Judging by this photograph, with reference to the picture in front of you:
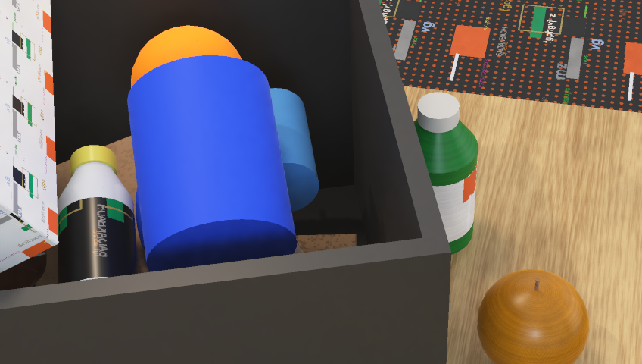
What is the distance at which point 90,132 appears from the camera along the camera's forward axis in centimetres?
96.0

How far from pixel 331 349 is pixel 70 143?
0.34m

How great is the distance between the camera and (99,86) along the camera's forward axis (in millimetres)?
932

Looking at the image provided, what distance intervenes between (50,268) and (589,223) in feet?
1.39

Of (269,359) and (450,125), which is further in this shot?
(450,125)

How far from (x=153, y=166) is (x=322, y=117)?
273 millimetres

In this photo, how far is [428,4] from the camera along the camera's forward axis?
2666 millimetres

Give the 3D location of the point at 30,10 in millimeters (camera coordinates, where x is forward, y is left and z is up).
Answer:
(785, 179, 106)

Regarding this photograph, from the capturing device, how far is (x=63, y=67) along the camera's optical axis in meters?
0.92

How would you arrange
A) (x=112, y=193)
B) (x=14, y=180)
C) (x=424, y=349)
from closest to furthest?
1. (x=14, y=180)
2. (x=424, y=349)
3. (x=112, y=193)

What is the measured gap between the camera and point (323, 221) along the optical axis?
1.01m

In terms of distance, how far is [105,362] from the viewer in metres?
0.70

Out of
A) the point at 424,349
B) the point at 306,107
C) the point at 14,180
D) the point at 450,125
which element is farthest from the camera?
the point at 306,107

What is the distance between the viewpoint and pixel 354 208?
3.329ft

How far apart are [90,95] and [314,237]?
196 millimetres

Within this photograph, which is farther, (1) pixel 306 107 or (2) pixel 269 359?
(1) pixel 306 107

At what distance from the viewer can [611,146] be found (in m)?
1.06

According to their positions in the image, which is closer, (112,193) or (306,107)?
(112,193)

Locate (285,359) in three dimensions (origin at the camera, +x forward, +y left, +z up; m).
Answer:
(0.721, 0.020, -0.101)

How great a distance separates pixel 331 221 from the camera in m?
1.00

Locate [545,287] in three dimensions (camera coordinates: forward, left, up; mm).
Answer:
(857, -152, -71)

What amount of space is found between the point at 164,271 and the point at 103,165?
0.534 feet

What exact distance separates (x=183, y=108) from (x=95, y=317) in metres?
0.14
